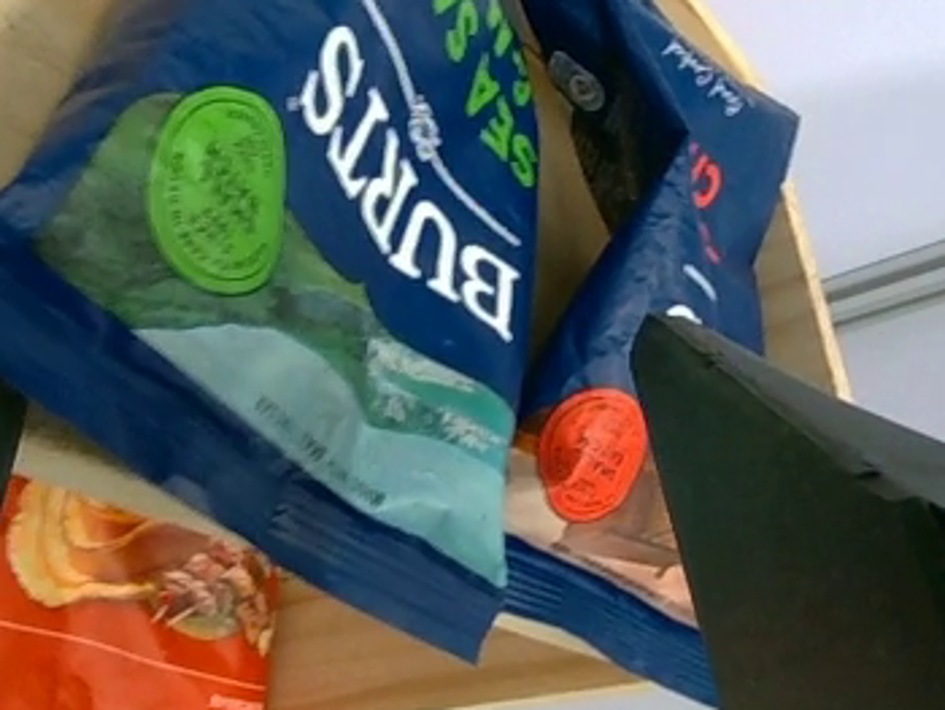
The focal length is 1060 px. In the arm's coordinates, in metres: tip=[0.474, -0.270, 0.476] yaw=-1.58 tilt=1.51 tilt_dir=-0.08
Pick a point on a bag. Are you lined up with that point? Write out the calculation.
Bag: at (252, 265)
Where the gripper would land if lowered straight down: (252, 378)
Offset right in the picture: about -0.006 m
Offset up in the picture: about 0.015 m
Picture right, in the arm's axes = (cos(yaw), sin(yaw)) = (cos(-1.58), sin(-1.58)) = (-0.009, -1.000)
Picture up, in the arm's axes = (-sin(yaw), cos(yaw)) = (1.000, -0.009)
Move = offset right * picture right + offset up * picture up = -0.006 * (-0.009, -1.000) + 0.015 * (1.000, -0.009) = (0.015, 0.006) m
New position = tip + move = (0.474, -0.270) + (0.015, 0.006) = (0.489, -0.264) m
Length of the move = sqrt(0.015^2 + 0.006^2) = 0.016 m
Lined up (within 0.02 m)? 0.016 < 0.02, so yes
